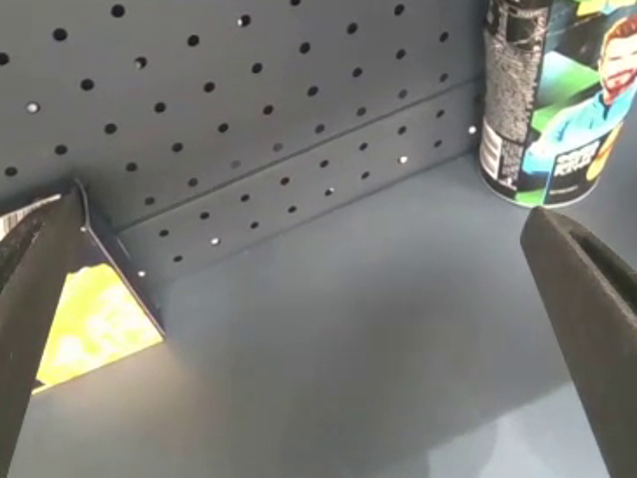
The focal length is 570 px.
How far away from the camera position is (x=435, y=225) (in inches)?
13.69

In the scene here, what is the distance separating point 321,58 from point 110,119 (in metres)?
0.103

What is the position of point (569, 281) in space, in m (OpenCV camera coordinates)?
(0.046, 0.008, 0.112)

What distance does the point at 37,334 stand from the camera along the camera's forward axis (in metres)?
0.096

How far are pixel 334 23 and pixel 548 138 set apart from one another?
121 millimetres

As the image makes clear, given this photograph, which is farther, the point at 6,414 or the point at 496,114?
the point at 496,114

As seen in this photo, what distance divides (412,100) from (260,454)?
20.2 centimetres

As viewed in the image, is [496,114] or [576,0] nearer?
[576,0]

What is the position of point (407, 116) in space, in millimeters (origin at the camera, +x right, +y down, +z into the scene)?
(48, -68, 331)

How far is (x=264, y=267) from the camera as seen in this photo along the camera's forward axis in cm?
34.0

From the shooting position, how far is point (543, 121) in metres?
0.293

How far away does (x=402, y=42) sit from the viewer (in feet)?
0.964

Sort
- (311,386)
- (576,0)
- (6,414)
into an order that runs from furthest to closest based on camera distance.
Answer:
(311,386) > (576,0) > (6,414)

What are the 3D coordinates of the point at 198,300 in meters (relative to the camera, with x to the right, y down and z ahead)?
(-0.071, 0.036, 0.332)

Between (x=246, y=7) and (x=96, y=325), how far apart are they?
169 mm

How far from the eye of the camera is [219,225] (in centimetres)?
32.9

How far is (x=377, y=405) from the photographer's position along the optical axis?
287mm

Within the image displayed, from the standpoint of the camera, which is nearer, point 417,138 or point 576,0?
point 576,0

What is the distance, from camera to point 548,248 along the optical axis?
12.1 centimetres

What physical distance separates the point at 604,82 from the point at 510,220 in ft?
0.298

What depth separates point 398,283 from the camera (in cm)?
32.6

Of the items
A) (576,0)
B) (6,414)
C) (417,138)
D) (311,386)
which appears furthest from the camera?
(417,138)

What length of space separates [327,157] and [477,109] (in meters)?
0.094
